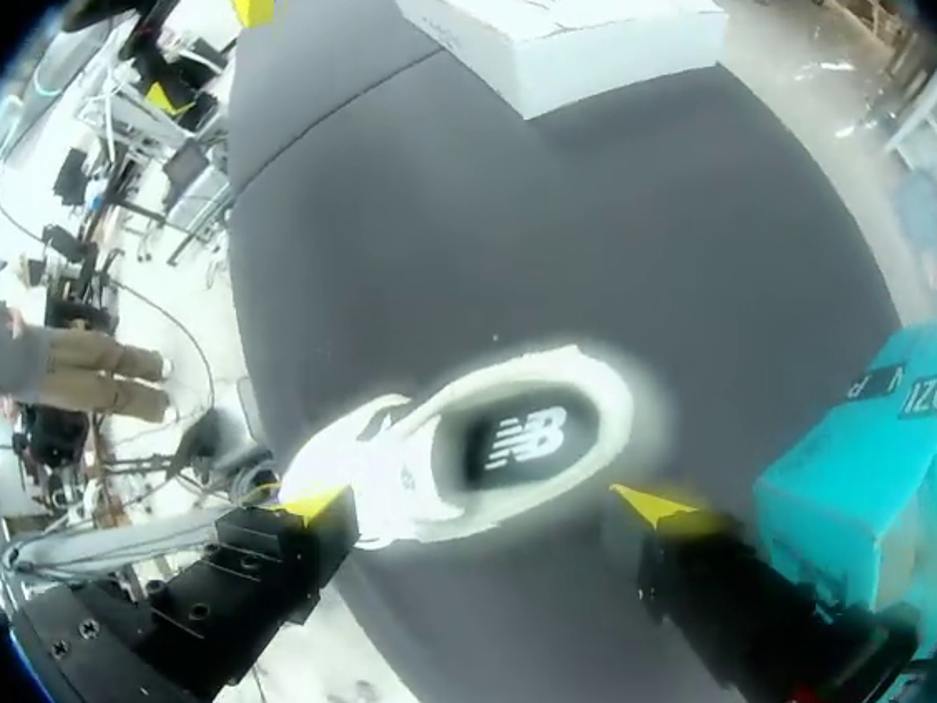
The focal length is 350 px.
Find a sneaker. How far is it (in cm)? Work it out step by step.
Pixel: (532, 431)
Edges: (455, 379), (496, 526)
Apparent size = √((496 − 455)² + (526 − 379)²) = 153 px
True size ≈ 8.6 cm
Depth = focal length × true size / apparent size = 350 × 8.6 / 153 = 19.7 cm
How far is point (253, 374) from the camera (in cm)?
33.0
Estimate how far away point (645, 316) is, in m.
0.253
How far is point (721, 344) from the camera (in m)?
0.237
